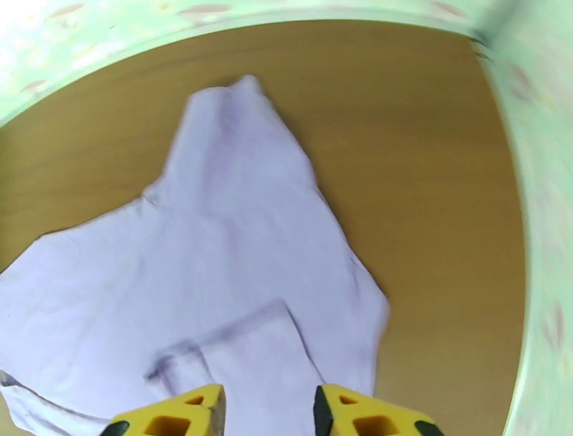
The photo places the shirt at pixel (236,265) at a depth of 27.1 cm.
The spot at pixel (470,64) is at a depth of 25.8 cm.
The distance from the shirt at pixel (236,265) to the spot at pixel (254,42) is 24.1 cm.
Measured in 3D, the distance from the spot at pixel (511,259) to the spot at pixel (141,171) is 40.5 cm.
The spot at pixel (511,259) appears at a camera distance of 24.7 cm.
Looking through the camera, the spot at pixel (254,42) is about 27.9 cm away.
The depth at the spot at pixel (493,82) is 25.4 cm.
